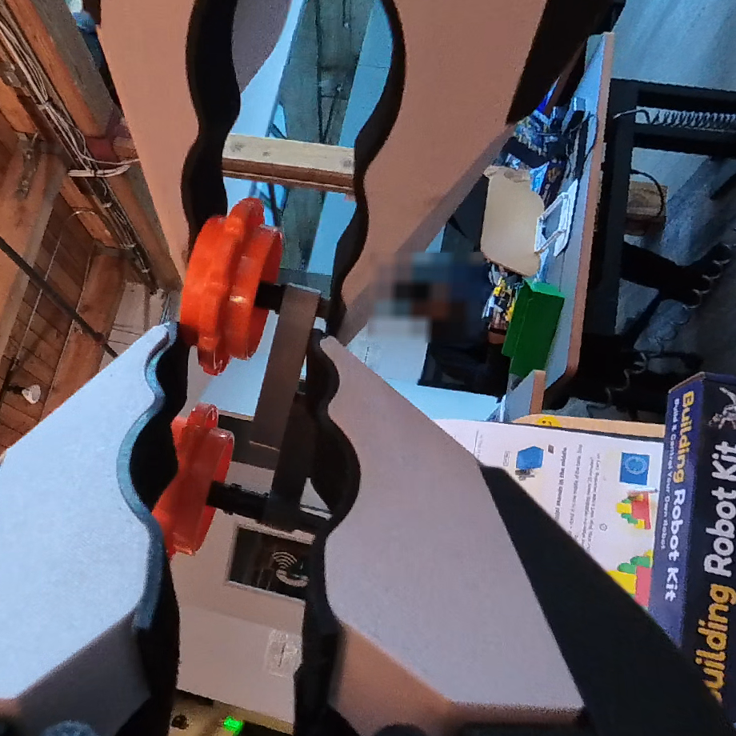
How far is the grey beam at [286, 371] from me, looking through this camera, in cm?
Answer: 13.8 centimetres.
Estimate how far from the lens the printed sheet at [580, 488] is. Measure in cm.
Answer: 69.3 centimetres.
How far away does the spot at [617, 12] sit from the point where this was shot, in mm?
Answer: 2416 millimetres.
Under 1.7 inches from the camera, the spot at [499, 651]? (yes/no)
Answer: No.
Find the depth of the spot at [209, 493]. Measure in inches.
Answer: 5.3 inches.
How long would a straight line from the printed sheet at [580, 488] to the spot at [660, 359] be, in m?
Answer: 2.351 metres.
